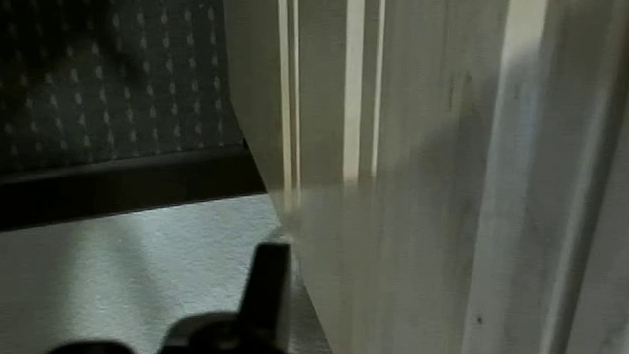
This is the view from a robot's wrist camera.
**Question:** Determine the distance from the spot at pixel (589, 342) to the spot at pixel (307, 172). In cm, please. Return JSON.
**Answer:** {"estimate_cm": 33.3}

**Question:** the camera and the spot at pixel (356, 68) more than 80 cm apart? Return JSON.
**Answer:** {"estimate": false}

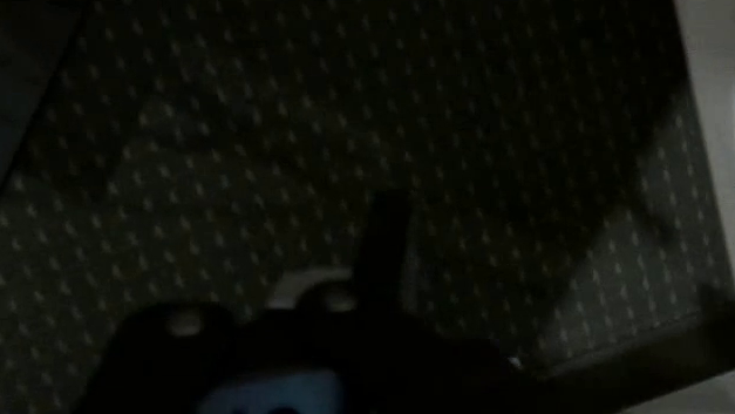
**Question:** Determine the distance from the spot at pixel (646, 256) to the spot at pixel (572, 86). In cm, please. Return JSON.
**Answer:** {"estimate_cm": 21.9}

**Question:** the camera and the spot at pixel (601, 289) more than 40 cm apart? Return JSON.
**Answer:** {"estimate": true}

